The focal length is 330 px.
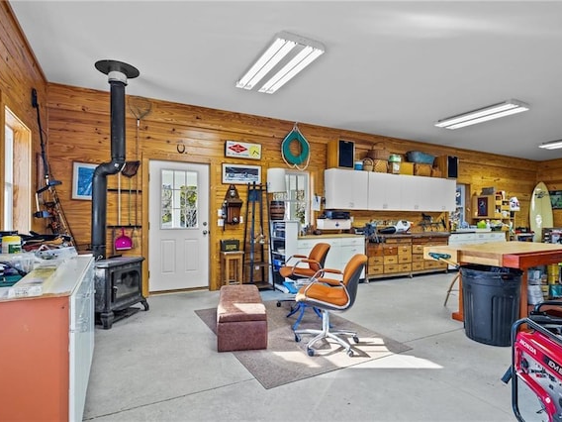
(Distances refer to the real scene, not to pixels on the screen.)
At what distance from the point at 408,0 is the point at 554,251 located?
3037 mm

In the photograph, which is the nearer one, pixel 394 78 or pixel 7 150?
pixel 7 150

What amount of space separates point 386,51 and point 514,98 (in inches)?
104

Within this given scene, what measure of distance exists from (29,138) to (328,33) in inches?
131

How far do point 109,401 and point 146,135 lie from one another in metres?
3.66

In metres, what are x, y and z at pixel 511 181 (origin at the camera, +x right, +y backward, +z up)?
(6.35, -9.18, 0.81)

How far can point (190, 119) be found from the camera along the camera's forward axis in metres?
5.06

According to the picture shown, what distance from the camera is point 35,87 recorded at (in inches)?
143

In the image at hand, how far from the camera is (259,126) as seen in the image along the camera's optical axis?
563cm

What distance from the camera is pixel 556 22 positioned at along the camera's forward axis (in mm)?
2886

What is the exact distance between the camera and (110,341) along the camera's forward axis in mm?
3084

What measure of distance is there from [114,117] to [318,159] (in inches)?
144

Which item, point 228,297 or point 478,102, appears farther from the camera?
point 478,102

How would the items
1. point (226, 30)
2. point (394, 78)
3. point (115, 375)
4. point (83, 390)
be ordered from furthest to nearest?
point (394, 78), point (226, 30), point (115, 375), point (83, 390)

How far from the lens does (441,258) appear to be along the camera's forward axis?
3664 mm

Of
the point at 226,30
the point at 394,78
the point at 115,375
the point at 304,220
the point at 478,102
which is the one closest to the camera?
the point at 115,375

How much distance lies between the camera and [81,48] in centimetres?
333

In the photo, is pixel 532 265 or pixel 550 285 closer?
pixel 532 265

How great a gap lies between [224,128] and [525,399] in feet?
15.8

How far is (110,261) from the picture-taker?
355 cm

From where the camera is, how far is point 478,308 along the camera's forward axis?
10.7 ft

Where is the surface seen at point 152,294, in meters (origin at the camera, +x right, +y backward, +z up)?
(-1.93, -4.85, -1.26)

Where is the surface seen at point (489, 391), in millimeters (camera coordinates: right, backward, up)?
(1463, -2331, -1270)
